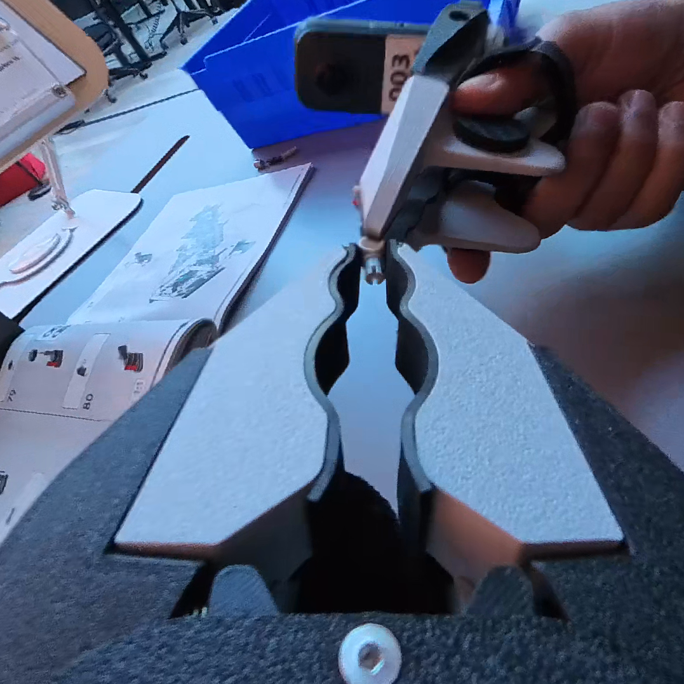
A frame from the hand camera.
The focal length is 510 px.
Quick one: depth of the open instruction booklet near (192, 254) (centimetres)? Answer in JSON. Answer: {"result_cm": 44.1}
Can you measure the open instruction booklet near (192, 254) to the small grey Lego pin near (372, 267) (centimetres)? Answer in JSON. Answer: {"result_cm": 33.0}
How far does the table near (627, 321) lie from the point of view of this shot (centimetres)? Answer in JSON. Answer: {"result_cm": 22.7}
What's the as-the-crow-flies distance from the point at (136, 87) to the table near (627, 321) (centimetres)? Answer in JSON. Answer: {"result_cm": 509.7}
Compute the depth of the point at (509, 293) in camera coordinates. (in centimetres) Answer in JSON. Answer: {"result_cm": 26.8}
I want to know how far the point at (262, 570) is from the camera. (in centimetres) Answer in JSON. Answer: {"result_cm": 7.1}
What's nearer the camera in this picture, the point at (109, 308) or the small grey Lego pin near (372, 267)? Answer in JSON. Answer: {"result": "small grey Lego pin near (372, 267)"}
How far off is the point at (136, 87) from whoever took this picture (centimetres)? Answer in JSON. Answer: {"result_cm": 441.0}
